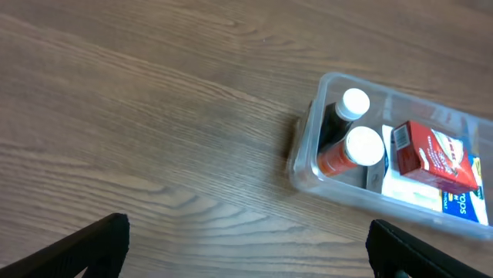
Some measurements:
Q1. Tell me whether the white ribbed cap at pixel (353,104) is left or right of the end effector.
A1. right

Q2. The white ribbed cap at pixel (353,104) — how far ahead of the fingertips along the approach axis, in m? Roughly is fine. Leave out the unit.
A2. 0.17

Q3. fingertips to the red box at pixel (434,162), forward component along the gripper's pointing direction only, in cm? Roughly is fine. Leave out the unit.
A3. 18

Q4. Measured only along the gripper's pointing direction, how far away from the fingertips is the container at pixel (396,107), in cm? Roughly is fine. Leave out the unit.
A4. 22

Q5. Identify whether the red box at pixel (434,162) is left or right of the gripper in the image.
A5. right

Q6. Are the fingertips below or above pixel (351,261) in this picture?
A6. above

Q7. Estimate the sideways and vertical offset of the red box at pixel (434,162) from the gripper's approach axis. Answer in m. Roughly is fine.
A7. right 0.22, then down 0.08

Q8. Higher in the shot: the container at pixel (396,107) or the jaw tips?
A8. the container at pixel (396,107)

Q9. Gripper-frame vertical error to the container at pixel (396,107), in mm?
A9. down 28

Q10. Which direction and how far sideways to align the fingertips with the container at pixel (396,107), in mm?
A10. right 185

